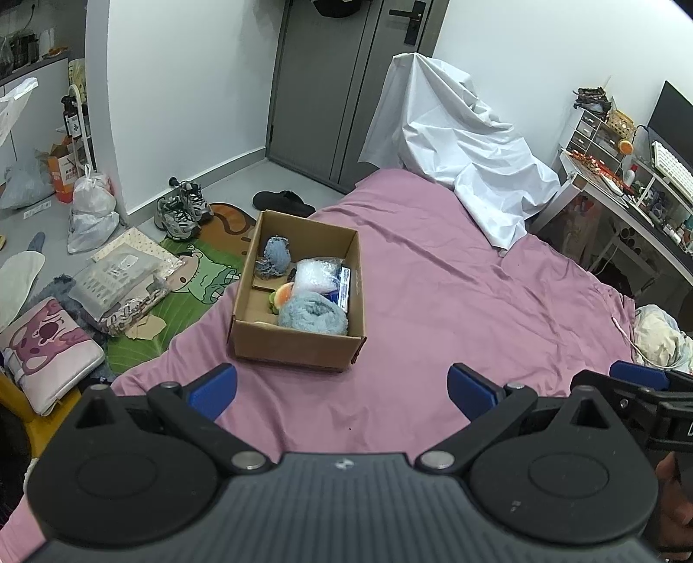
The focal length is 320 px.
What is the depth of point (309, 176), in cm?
162.6
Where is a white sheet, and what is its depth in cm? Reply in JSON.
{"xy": [459, 147], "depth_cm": 88.8}
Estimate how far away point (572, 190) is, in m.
0.67
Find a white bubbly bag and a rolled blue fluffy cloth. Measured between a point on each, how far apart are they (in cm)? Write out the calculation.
White bubbly bag: at (318, 275), depth ≈ 43.7 cm
Rolled blue fluffy cloth: at (313, 317), depth ≈ 39.1 cm
Gap across the image ≈ 5.3 cm
Depth gap = 43.7 - 39.1 = 4.6 cm
Straight-line distance = sqrt(gap across the image^2 + depth gap^2) = sqrt(5.3^2 + 4.6^2) = 7.0 cm
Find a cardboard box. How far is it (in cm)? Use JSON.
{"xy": [295, 347], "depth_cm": 35.9}
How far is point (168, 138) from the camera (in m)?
1.07
